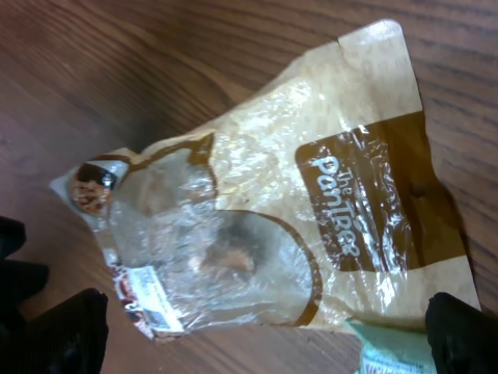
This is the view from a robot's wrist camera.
> Which way is the white barcode label at pixel (161, 316) from the fingertips, left or right, and how far? Report lengths in mm. Leave out the unit. Positive means right.
-73
> What left-right shift would put the TCP in line with the green packet at pixel (394, 348)? Report lengths in mm. Leave out the unit. Use signs: + is right.
56
> How far are the tips of the gripper jaws from the printed snack bag at pixel (274, 221)? Report lengths in mm. Leave out the unit.
88
> In the gripper frame, where vertically is the green packet at pixel (394, 348) compared with the gripper's line of pointing? Report lengths in mm. Leave out the unit. Positive means up.
-64
> Still short of the green packet at pixel (394, 348) after the jaws advance 22 millimeters straight ahead? (yes/no)
Yes
